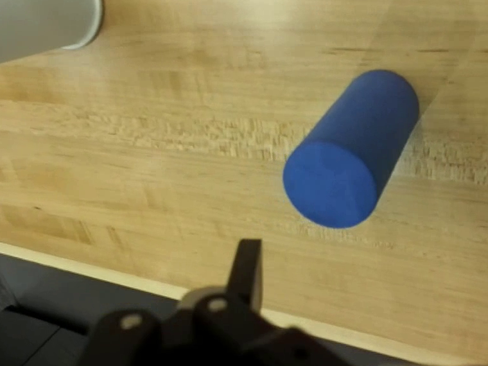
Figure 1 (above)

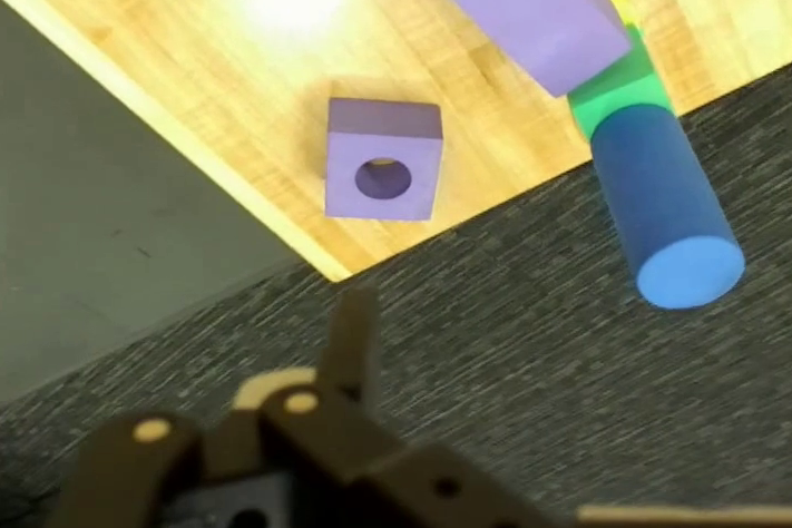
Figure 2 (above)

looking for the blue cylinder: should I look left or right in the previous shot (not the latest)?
Right.
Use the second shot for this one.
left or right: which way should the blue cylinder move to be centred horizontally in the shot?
Left.
